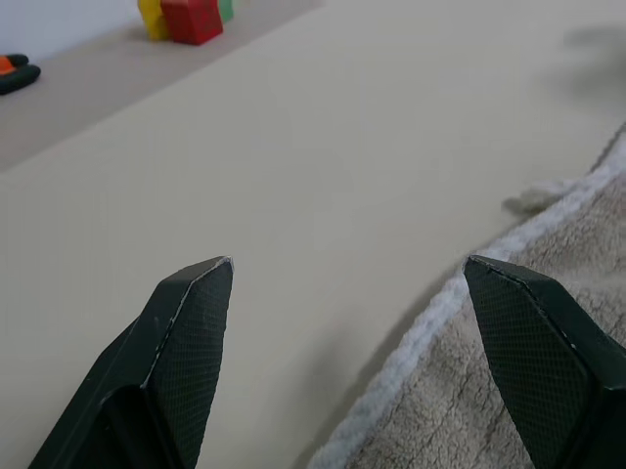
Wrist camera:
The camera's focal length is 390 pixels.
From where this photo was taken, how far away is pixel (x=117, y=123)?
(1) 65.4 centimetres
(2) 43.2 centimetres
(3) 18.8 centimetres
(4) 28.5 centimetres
4
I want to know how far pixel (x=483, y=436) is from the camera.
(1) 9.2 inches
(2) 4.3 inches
2
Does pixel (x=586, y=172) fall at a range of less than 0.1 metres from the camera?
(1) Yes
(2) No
2
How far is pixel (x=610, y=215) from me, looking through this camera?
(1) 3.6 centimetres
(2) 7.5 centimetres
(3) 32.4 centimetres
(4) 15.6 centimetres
4
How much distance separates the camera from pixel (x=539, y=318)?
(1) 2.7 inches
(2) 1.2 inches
1
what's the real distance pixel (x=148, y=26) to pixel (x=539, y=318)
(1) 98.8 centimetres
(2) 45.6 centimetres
2
